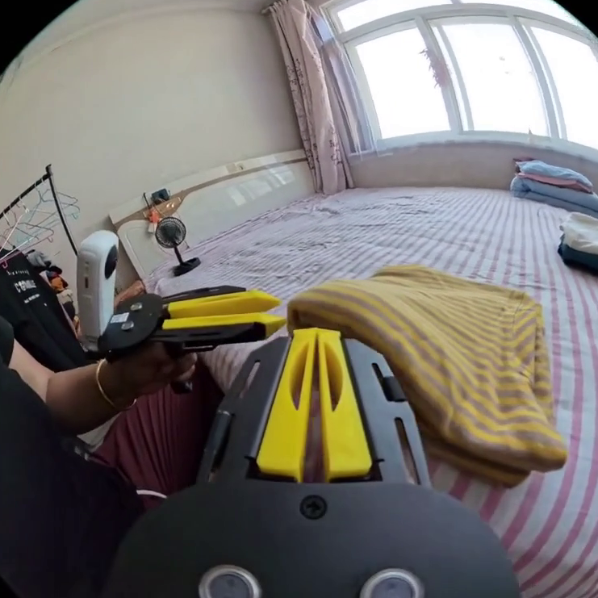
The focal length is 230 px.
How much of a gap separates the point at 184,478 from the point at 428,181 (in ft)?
10.728

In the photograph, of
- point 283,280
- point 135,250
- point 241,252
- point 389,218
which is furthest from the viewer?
point 135,250

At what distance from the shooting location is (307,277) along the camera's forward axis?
888mm

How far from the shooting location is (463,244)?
0.758m

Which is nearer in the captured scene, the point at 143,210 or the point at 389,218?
the point at 389,218

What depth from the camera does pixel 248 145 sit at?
2.587 m

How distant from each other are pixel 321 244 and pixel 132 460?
121.8 centimetres

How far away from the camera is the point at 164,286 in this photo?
1506mm

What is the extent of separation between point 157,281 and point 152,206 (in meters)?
0.927

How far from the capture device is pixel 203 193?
228.7 centimetres

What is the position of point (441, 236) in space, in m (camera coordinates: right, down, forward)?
(0.635, -0.305, 0.890)

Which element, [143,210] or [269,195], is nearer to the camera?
[143,210]

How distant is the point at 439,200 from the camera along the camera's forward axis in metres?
1.492

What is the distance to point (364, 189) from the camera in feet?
9.279

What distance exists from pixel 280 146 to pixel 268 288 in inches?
114.55

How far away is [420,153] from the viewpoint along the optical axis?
219.3 cm

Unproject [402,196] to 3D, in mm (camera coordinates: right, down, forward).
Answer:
(939, -985, 1884)

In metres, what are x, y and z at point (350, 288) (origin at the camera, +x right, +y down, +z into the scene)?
(0.082, -0.018, 0.356)

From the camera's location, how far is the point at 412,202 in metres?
1.589

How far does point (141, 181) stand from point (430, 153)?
318.8cm

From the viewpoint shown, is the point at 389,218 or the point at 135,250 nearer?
the point at 389,218

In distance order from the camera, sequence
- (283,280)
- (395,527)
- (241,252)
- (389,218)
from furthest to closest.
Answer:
(241,252), (389,218), (283,280), (395,527)

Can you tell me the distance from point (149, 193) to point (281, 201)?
1.625m
